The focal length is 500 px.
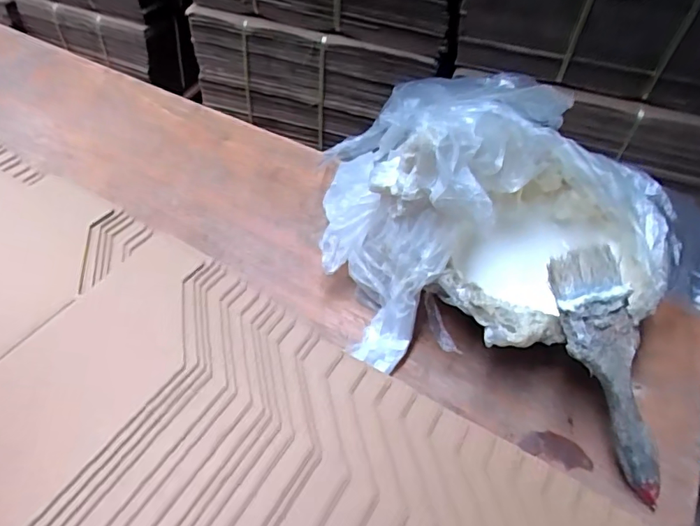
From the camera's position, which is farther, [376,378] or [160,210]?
[160,210]

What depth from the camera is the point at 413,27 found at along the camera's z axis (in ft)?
2.853

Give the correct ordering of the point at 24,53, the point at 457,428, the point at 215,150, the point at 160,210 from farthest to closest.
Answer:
the point at 24,53 > the point at 215,150 > the point at 160,210 > the point at 457,428

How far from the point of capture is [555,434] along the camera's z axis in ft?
1.223

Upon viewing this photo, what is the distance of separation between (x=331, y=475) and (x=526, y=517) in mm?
126

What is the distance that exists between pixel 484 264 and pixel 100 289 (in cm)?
35.3

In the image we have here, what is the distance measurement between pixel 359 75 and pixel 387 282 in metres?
0.648

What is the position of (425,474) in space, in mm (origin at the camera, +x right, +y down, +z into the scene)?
(49, 136, 325)

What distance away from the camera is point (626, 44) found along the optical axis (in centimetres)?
72.5

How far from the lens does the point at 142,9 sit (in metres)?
1.447

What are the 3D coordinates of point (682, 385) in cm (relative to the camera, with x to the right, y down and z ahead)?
(26.5, 9.7, 40.2)

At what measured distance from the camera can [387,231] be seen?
0.410 m

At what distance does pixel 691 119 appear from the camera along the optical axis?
2.586ft

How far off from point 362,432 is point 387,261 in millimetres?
139

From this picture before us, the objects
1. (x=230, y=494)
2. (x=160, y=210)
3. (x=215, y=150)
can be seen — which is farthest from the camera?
(x=215, y=150)

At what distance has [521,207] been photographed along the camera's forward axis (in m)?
0.482

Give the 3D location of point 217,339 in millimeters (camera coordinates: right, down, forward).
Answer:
(-92, 53, 351)

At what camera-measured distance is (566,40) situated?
792 millimetres

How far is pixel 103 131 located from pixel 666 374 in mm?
616

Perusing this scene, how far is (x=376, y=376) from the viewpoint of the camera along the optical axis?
14.44 inches

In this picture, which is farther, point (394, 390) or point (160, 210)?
point (160, 210)

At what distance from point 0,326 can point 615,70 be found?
0.843m

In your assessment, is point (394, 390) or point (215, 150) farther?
point (215, 150)
